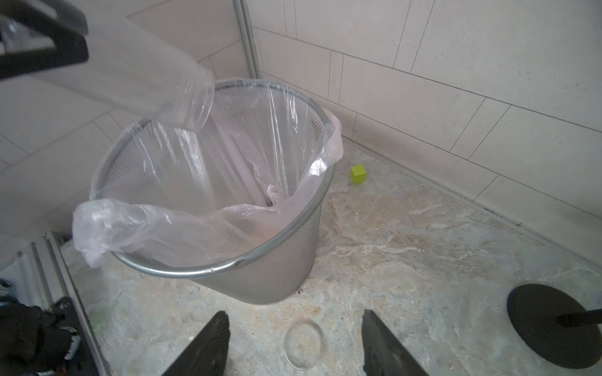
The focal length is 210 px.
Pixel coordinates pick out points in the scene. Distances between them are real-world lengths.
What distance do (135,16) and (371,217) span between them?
696mm

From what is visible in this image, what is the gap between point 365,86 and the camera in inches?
19.29

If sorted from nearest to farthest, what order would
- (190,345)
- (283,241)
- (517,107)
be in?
1. (190,345)
2. (283,241)
3. (517,107)

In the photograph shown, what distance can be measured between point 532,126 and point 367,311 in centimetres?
47.0

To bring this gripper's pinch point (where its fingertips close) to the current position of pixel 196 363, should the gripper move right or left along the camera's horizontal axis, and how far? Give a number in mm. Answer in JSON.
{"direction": "left", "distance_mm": 29}

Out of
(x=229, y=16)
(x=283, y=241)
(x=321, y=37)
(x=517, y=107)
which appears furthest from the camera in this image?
(x=229, y=16)

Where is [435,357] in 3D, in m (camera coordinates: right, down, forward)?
(0.236, 0.241, 0.344)

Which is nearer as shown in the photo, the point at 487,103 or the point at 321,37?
the point at 487,103

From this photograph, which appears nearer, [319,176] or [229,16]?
[319,176]

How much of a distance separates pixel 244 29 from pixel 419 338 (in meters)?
0.822

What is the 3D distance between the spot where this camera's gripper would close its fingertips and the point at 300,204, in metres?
0.120

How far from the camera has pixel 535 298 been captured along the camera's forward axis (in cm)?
36.7

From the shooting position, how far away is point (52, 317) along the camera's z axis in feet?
1.386

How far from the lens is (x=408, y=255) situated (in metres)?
0.435

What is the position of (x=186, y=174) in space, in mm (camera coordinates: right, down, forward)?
(-158, -36, 317)

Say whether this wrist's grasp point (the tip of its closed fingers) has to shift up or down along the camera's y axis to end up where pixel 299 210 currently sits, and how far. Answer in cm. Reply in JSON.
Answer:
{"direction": "up", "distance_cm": 4.1}

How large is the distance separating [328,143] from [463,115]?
0.365 m

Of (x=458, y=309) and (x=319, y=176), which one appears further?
(x=458, y=309)

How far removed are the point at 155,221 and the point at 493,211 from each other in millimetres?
642

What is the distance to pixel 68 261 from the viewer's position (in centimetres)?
51.6

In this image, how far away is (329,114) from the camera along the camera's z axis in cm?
24.2

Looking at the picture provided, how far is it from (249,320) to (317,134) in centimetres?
34.3

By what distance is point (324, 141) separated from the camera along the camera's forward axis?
227 millimetres

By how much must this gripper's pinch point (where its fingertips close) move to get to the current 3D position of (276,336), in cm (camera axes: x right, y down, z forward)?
(-2.8, 18.1, 28.9)

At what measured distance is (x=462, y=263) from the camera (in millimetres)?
416

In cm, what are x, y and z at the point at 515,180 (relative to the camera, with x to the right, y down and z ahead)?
(43.9, -3.4, 41.2)

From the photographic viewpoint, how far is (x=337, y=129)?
0.715ft
